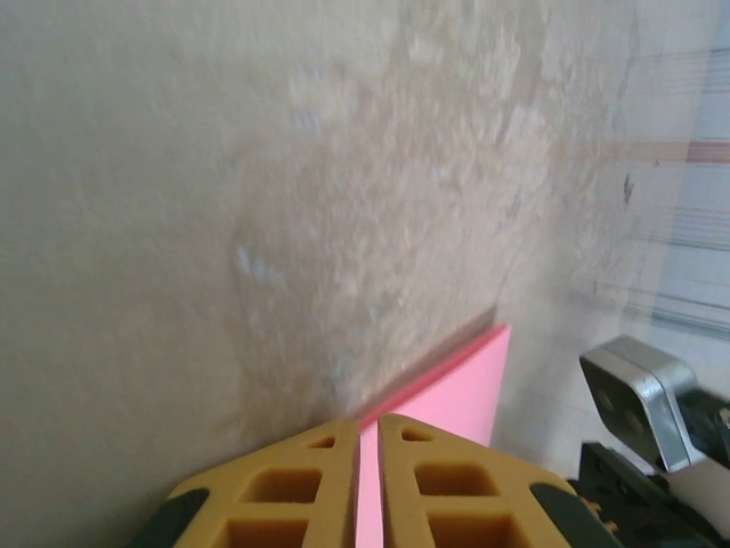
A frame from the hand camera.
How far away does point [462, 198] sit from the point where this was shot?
Point [462, 198] sits about 4.7 inches away.
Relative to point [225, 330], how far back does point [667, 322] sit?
21.2 inches farther.
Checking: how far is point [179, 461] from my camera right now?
Close to 2.7 inches.
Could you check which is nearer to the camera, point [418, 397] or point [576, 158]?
Point [418, 397], by the look of it.
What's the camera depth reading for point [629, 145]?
10.5 inches, roughly.
